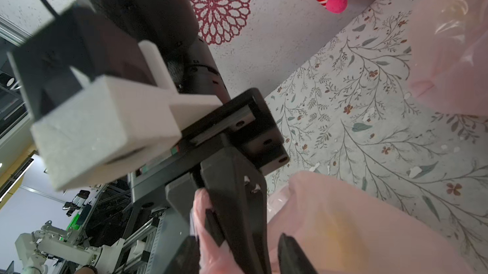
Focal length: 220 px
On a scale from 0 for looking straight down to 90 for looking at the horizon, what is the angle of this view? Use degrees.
62

